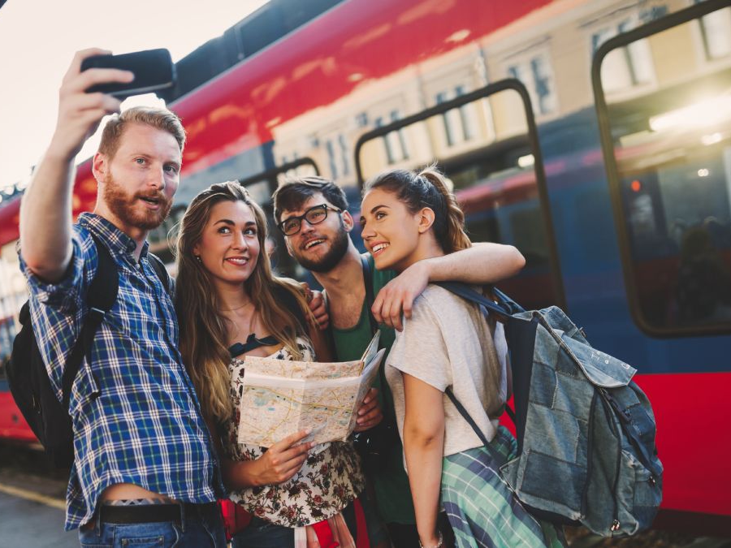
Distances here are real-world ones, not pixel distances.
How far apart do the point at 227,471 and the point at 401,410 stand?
1.64 ft

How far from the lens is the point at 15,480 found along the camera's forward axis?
7.71m

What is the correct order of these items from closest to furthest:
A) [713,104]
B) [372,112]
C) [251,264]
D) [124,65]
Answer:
[124,65]
[251,264]
[713,104]
[372,112]

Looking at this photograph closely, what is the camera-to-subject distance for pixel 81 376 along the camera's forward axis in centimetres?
155

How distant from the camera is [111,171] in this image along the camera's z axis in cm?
168

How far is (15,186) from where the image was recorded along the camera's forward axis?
10.1 m

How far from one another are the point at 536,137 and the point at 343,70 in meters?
1.27

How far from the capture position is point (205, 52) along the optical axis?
18.1ft

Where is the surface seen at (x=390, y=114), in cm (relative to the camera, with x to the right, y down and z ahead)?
(13, -82, 345)

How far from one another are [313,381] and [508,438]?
532 millimetres

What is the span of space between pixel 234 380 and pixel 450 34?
206 cm

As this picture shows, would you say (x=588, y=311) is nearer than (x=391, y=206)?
No

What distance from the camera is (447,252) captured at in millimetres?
1936

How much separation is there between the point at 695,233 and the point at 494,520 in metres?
1.62

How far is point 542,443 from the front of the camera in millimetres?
1515

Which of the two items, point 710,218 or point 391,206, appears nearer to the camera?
point 391,206

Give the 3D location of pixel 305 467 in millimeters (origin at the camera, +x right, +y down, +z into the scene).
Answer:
(-164, 535, 1880)

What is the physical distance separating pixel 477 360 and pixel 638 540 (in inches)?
101

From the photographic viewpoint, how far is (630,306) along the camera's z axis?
274 centimetres

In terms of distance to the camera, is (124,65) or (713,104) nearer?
(124,65)

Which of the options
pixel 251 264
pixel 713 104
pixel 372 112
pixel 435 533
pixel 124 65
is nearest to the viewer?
pixel 124 65

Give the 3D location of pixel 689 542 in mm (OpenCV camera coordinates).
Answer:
(1691, 1401, 3442)

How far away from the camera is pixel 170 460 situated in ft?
5.13
